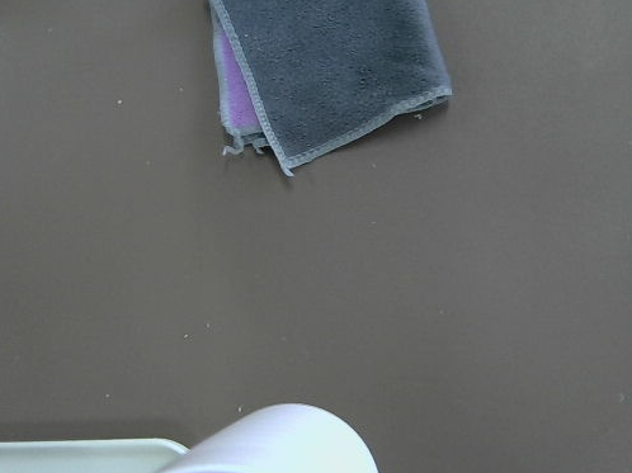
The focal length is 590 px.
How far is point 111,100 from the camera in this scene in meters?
0.376

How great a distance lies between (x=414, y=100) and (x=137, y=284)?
0.196 m

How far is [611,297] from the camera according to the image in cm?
29.6

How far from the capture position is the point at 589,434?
0.960ft

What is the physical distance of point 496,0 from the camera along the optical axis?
325mm

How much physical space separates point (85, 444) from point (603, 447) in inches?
11.39

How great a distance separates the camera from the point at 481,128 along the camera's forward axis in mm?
320

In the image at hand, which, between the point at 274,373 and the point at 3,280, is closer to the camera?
the point at 274,373

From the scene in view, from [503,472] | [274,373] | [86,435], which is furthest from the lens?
[86,435]

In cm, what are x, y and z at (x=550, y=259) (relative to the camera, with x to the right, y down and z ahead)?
(12.3, 1.2, 30.5)

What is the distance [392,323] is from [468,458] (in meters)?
0.080

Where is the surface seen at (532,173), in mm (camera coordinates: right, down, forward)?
(116, -34, 311)

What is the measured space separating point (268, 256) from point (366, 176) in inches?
2.87

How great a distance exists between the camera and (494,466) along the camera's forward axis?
302 millimetres

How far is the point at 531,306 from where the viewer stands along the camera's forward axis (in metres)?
0.305

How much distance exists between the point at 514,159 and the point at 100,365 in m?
0.271

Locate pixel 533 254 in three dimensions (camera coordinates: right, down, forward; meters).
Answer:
(0.115, 0.009, 0.307)

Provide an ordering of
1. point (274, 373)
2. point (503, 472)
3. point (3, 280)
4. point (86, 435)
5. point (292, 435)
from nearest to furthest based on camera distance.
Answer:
1. point (292, 435)
2. point (503, 472)
3. point (274, 373)
4. point (86, 435)
5. point (3, 280)

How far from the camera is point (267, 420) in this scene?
22.2cm

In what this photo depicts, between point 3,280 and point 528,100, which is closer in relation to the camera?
point 528,100

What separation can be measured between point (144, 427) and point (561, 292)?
25.0 centimetres

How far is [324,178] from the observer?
0.339 meters
